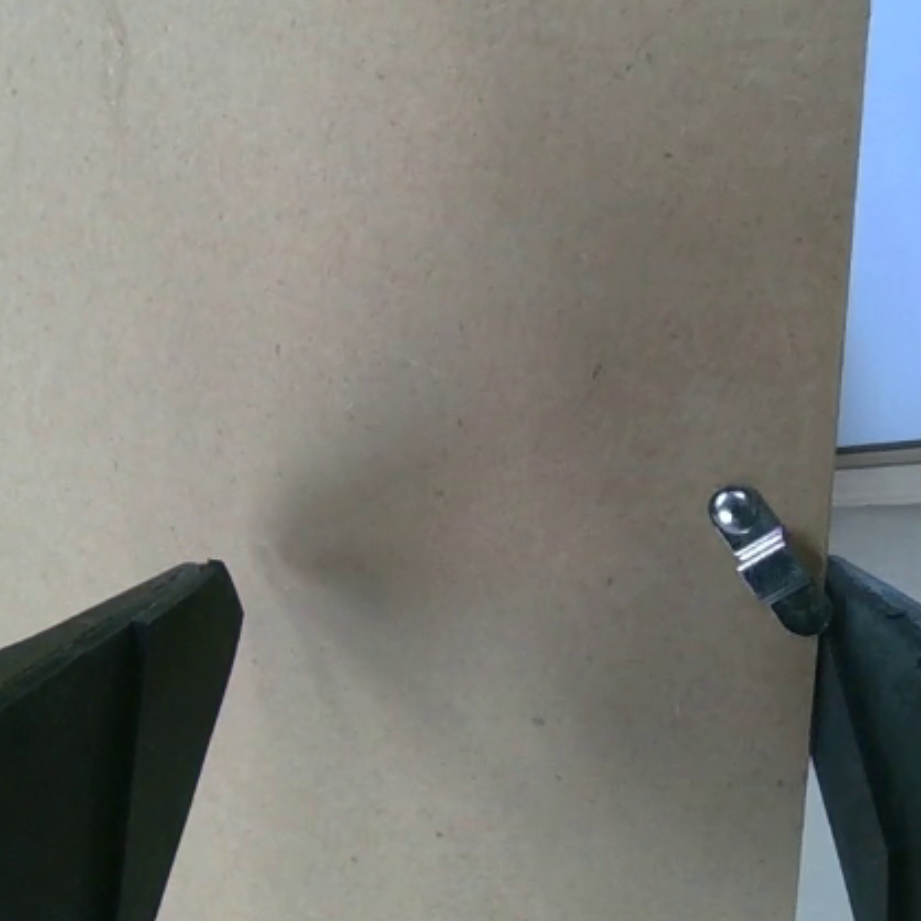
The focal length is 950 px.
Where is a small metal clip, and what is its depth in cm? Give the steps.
Pixel: (750, 529)
Edge pixels: (723, 487), (813, 633)
Size in pixels = √((813 - 723)² + (633 - 487)²) = 172 px
Actual size ≈ 2.3 cm
Distance from the camera = focal length · actual size / size in pixels = 950 · 2.3 / 172 = 12.7 cm
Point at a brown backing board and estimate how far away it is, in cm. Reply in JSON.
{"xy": [252, 223], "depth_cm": 14.9}
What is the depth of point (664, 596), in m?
0.137
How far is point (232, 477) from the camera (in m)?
0.158
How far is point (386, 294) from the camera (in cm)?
14.4
